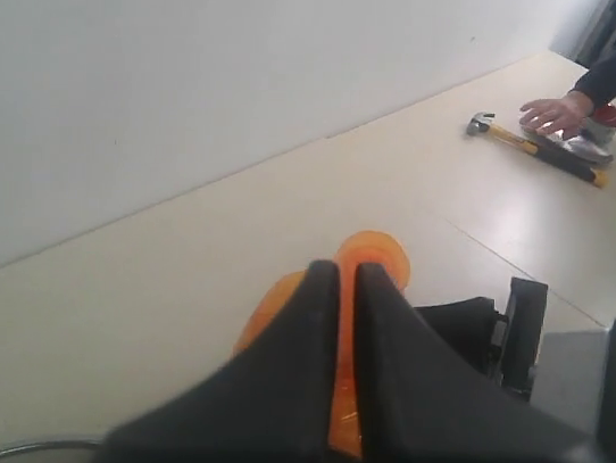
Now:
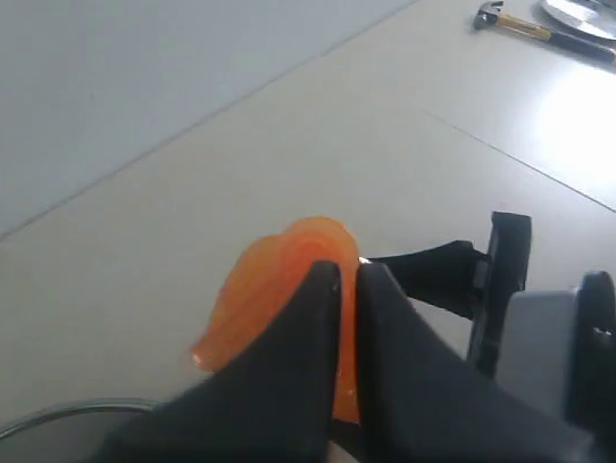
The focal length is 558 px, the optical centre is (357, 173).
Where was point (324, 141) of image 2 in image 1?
[321, 215]
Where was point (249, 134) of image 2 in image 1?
[249, 199]
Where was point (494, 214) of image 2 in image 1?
[514, 280]
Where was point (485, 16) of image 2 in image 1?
[478, 124]
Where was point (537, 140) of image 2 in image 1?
[523, 243]
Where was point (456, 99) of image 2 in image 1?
[448, 194]
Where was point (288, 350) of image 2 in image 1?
on the gripper
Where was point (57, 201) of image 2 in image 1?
[51, 237]
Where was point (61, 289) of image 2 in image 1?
[43, 325]
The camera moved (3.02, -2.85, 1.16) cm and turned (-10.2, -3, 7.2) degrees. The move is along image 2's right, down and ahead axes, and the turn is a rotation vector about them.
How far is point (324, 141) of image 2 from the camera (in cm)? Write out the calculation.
Same point in image 1: (321, 215)
Lens distortion: small
Without the rotation = (321, 215) rotated by (10.2, 3, -7.2) degrees = (350, 118)
Parallax in x = 350 - 324 = 26 px
Pixels from centre = 350 - 357 = -7 px
Depth = (focal length · move right - pixels from centre · move ahead) / parallax = (558 · 3.02 - (-7) · 1.16) / 26 = (1685.16 - (-8.12)) / 26 = 1693.28 / 26 = 65.1 cm
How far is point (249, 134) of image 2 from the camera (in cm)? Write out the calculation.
Same point in image 1: (249, 199)
Lens distortion: small
Without the rotation = (249, 199) rotated by (10.2, 3, -7.2) degrees = (276, 111)
Parallax in x = 276 - 249 = 27 px
Pixels from centre = 276 - 357 = -81 px
Depth = (focal length · move right - pixels from centre · move ahead) / parallax = (558 · 3.02 - (-81) · 1.16) / 27 = (1685.16 - (-93.96)) / 27 = 1779.12 / 27 = 65.9 cm
